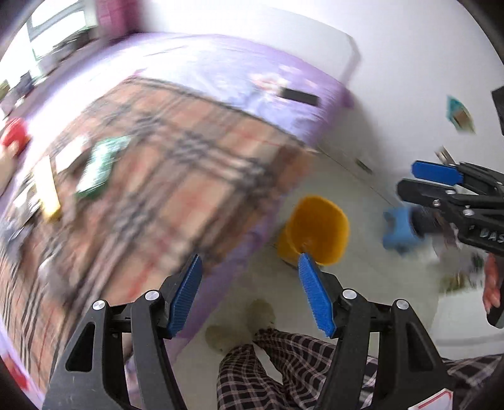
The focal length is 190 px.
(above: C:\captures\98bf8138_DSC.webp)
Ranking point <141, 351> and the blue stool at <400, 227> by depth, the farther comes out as the blue stool at <400, 227>.
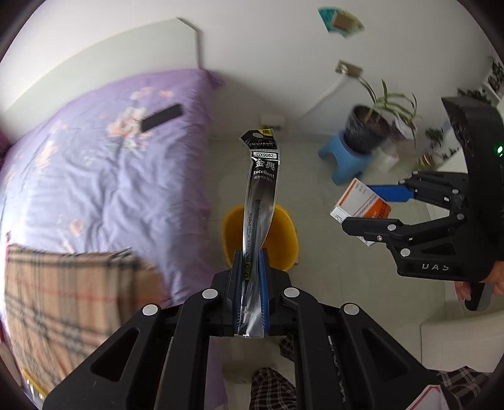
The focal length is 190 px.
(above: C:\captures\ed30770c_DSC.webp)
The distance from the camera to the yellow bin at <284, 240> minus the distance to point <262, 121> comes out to -42.0 cm.
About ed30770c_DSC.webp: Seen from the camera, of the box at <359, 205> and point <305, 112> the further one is point <305, 112>.
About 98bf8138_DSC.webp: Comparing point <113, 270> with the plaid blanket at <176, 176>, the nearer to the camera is point <113, 270>.
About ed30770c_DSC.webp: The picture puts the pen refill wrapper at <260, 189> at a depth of 14.0 cm.
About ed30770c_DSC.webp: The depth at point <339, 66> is 72.2 cm.
